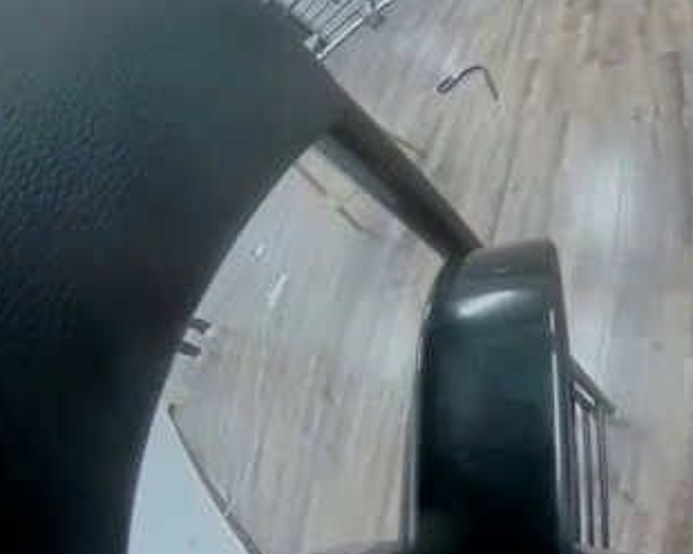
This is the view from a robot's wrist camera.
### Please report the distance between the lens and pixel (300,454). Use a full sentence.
In this image, the depth of pixel (300,454) is roughly 1.40 m.

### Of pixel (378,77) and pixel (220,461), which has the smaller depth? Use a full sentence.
From the camera's viewpoint, the closer of pixel (378,77) and pixel (220,461) is pixel (220,461).

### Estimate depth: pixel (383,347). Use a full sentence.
Pixel (383,347) is at a depth of 1.21 m.

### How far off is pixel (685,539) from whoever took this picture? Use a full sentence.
Pixel (685,539) lies at roughly 0.26 m from the camera.

